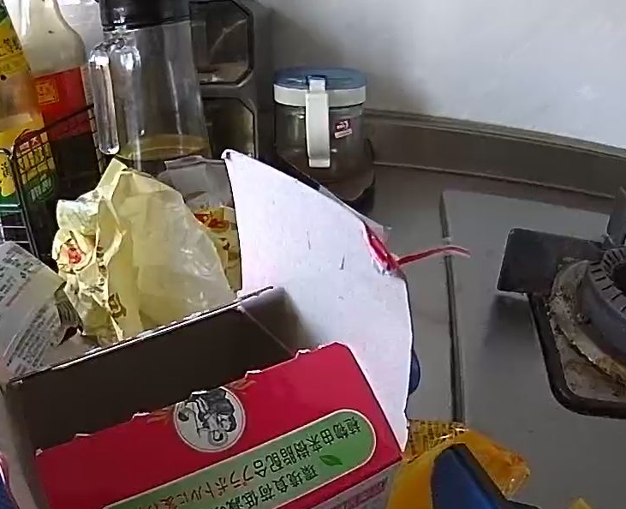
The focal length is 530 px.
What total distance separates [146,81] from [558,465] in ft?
1.100

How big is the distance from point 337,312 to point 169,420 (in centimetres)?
3.4

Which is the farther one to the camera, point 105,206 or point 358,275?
point 105,206

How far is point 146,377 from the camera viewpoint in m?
0.096

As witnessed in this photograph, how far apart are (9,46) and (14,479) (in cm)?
34.5

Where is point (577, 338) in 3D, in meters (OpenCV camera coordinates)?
(0.160, 0.045, 0.284)

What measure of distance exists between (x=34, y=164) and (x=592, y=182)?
53.7 centimetres

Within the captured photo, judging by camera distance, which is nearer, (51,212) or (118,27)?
(118,27)

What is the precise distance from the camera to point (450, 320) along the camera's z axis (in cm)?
31.2

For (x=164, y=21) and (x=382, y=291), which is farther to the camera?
(x=164, y=21)

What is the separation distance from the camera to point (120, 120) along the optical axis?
13.39 inches

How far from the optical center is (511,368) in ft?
0.856

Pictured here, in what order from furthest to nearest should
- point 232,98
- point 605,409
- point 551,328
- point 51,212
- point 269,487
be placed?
point 232,98, point 51,212, point 551,328, point 605,409, point 269,487

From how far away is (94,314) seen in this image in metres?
0.238

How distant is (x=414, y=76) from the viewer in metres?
0.529

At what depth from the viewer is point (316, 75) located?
0.430 meters

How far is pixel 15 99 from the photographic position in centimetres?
31.8

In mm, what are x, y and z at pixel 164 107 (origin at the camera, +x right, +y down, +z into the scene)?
(-101, -106, 353)

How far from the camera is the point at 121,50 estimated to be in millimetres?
321

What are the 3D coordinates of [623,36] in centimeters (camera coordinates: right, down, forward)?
(34.1, -23.6, 45.8)

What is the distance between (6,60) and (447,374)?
1.127 feet

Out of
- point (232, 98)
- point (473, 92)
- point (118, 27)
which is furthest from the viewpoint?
point (473, 92)

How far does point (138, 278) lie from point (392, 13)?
417 millimetres
